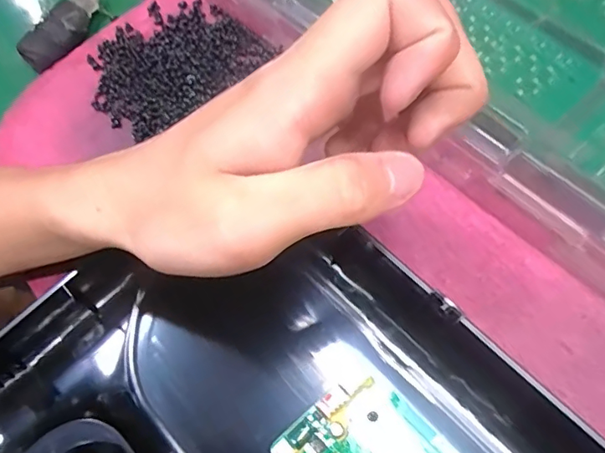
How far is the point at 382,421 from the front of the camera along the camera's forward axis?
239 mm

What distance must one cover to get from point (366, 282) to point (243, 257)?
0.396ft

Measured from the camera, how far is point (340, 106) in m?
0.153

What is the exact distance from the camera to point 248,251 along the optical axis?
0.491 ft

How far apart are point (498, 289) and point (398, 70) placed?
6.12 inches

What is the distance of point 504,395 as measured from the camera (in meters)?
0.245

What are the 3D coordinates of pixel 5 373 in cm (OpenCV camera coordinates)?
(-14.5, 7.2, 23.1)

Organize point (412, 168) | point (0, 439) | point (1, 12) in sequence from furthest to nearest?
1. point (1, 12)
2. point (0, 439)
3. point (412, 168)

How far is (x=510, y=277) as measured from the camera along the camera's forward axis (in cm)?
27.3

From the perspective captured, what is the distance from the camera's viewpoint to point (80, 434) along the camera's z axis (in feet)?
0.725

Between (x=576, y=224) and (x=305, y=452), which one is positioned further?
(x=576, y=224)

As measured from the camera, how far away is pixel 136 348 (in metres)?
0.249

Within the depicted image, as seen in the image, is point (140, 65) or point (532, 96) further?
point (140, 65)

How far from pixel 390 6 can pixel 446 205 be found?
0.160m

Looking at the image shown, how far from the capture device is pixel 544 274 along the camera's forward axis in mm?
275

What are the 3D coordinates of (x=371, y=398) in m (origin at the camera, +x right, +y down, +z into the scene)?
(0.030, 0.078, 0.241)

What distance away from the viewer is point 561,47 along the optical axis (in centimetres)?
29.4

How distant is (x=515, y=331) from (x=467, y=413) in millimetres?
46

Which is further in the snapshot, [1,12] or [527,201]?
[1,12]

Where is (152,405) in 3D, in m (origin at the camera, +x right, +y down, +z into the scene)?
(-0.073, 0.088, 0.241)

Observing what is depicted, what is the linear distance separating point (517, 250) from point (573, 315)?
3.8 cm

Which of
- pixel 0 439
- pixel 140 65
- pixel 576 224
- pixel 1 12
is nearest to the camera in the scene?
pixel 0 439

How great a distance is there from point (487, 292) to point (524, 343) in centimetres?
2.7
